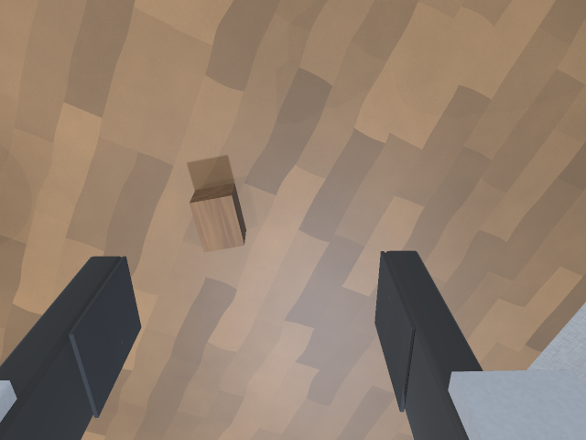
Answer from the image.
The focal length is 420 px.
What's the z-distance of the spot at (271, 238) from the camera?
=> Around 25.2 centimeters.
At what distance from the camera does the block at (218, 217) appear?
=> Around 22.3 centimeters.
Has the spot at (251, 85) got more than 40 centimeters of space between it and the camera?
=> No.
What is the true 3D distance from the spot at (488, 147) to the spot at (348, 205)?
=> Around 8.4 centimeters.
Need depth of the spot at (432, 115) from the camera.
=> Around 22.6 centimeters.
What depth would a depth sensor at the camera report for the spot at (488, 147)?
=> Around 23.5 centimeters.
